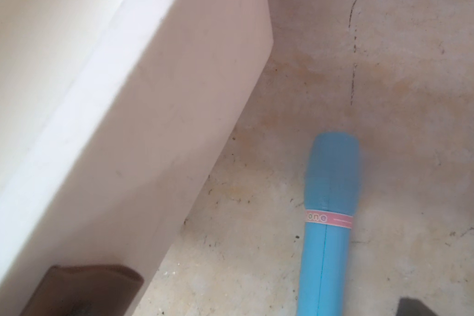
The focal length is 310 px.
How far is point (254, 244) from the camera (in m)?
0.281
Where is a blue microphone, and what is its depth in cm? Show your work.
Position in the image: (343, 180)
Edges: (299, 282), (343, 286)
Span in pixels = √((343 - 299)² + (286 - 282)²) = 44 px
Real span ≈ 3.3 cm
Depth = focal length × real span / span in pixels = 310 × 3.3 / 44 = 23.2 cm
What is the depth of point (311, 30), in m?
0.336
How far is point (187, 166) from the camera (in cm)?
13.5
